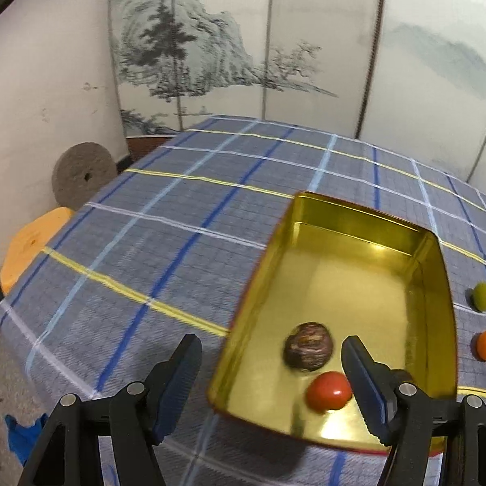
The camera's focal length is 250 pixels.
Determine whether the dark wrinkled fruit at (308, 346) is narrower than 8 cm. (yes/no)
Yes
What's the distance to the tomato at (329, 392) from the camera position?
Approximately 15.7 cm
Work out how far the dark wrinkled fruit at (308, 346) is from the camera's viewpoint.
Approximately 18.1 cm
